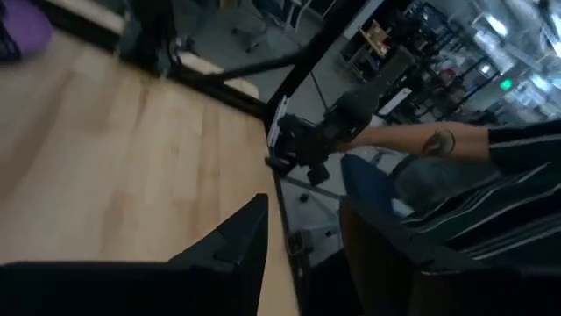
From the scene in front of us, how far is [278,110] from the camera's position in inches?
32.72

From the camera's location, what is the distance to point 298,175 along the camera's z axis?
8.027ft

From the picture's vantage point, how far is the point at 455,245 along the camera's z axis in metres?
0.474

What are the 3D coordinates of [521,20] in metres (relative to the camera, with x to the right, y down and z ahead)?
(4.020, -2.362, 4.739)

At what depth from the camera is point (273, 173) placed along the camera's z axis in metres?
0.738

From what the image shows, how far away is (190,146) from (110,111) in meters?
0.164

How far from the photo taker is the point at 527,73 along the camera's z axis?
4.804 metres

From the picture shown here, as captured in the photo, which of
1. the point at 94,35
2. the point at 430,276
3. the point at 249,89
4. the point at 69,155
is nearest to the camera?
the point at 430,276

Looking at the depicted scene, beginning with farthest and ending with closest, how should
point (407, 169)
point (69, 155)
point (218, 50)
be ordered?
1. point (218, 50)
2. point (407, 169)
3. point (69, 155)

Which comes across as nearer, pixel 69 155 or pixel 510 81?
pixel 69 155

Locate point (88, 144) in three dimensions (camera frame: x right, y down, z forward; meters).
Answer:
(-0.328, -0.028, 0.474)

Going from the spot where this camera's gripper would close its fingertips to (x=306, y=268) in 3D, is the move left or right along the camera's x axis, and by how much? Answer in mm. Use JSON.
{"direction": "right", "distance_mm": 37}

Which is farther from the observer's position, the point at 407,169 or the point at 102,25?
the point at 407,169

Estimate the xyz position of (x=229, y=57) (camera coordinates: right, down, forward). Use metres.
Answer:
(-0.580, -1.123, 3.081)

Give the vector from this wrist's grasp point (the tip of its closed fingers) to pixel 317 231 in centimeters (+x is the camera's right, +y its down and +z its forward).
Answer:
(24.1, 48.2, 191.6)

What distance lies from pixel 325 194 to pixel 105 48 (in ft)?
6.958

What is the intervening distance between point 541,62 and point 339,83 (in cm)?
340.8

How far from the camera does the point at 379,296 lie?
0.241ft

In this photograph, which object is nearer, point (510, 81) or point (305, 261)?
point (305, 261)

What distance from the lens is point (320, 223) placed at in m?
2.155

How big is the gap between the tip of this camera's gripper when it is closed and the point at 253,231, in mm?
40

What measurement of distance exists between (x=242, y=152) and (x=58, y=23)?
0.484 metres

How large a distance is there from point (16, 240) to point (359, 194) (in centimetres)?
150.0

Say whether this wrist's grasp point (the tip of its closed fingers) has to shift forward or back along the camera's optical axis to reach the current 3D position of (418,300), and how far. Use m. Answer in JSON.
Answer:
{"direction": "back", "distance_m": 0.052}

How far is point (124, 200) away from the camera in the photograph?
44.9 cm

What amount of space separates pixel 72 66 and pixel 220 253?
679mm

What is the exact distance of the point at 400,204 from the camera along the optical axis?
1.504m
